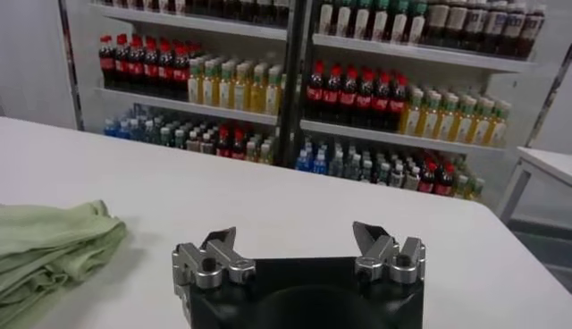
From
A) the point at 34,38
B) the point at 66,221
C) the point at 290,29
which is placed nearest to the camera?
the point at 66,221

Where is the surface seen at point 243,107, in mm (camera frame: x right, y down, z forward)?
(-207, -274, 1342)

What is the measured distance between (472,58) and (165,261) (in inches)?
50.65

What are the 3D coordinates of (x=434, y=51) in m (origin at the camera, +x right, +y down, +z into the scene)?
(0.564, -0.453, 1.140)

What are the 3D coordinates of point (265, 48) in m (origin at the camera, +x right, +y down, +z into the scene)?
(-0.120, -0.614, 1.519)

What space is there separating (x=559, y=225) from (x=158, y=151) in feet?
8.540

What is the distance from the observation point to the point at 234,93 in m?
1.324

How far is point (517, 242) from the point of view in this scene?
0.486 meters

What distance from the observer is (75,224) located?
0.356 m

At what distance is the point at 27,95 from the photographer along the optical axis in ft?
7.101

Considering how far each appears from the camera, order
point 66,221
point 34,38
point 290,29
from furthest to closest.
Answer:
point 34,38 > point 290,29 > point 66,221

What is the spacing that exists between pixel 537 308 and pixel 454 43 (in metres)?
1.118

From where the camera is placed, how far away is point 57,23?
191.9 cm

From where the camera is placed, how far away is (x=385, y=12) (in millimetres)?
1159

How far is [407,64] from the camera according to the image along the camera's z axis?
142.1 cm

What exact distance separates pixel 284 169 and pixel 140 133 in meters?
1.095

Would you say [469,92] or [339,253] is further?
[469,92]

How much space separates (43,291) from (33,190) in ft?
0.751

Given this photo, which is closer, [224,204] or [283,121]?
[224,204]

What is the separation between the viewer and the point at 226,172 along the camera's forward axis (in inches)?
22.88

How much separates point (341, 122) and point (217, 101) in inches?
22.49

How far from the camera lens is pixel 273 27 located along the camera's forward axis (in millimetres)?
1246
